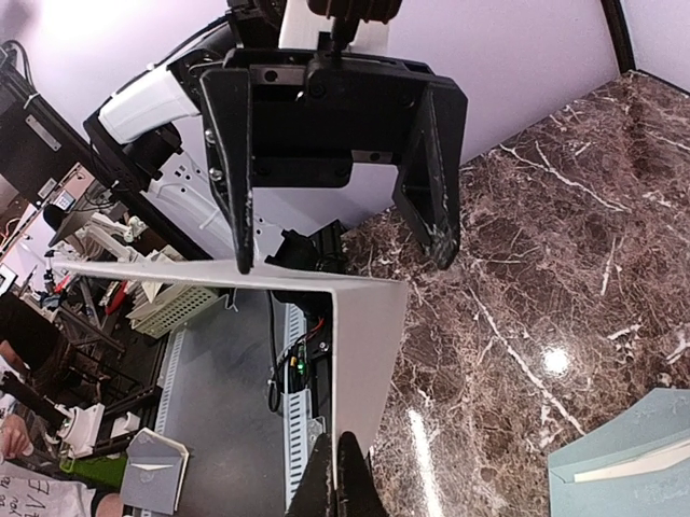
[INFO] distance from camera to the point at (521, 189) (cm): 51
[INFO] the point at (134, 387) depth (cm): 244
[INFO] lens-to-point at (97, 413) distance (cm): 79
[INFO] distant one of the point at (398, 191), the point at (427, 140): point at (398, 191)
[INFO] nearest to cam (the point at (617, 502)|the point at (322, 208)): point at (617, 502)
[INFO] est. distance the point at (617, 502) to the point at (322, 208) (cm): 68
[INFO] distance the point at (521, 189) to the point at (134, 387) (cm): 288
